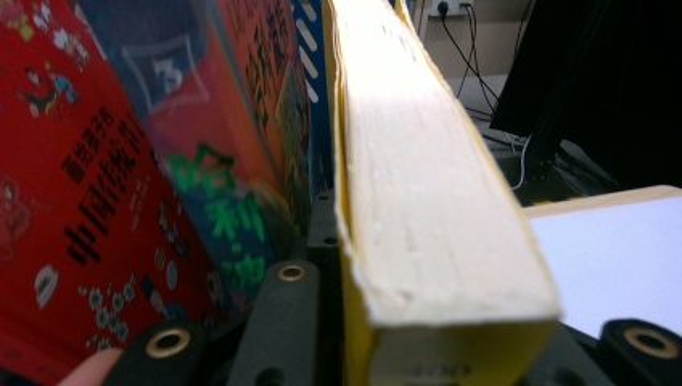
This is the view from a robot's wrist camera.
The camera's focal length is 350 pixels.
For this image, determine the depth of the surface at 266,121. about 10.5 cm
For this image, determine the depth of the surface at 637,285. about 30.9 cm
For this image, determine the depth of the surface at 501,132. about 164.3 cm
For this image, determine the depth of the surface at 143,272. about 15.6 cm
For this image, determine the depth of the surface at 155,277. about 16.4 cm
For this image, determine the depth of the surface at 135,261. about 15.3 cm
